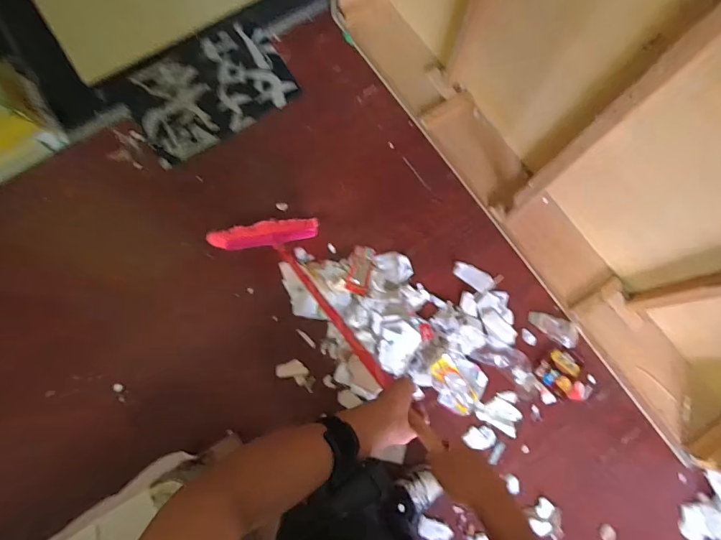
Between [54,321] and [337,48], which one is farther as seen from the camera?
[337,48]

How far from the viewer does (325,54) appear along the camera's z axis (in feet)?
5.29

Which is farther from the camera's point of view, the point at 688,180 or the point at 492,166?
the point at 492,166

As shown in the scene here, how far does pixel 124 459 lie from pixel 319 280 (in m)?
1.08

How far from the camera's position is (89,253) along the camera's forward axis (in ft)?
4.54

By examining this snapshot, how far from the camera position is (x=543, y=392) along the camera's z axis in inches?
51.92

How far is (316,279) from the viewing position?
135.0 centimetres

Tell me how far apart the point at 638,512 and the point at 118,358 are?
1.74m

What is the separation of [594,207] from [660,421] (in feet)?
2.29

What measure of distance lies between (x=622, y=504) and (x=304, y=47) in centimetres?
193.0

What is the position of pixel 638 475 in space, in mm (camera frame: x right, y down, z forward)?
(862, 639, 1278)

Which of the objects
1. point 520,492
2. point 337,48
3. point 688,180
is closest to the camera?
point 688,180

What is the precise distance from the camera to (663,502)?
1264 millimetres

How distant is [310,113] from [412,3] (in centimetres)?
58.0

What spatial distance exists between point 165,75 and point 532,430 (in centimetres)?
181.4

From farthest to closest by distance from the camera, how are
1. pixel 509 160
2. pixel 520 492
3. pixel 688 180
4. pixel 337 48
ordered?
pixel 337 48 > pixel 509 160 > pixel 520 492 > pixel 688 180

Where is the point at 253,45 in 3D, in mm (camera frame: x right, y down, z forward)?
(-414, -872, 1598)

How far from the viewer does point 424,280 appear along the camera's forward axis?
1.39 metres

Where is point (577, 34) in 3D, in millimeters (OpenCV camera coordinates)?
(553, -601, 1051)

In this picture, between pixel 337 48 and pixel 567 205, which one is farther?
pixel 337 48

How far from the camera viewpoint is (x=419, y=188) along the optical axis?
1.46 meters

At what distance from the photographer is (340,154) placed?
4.888 ft

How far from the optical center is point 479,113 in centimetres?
148.2
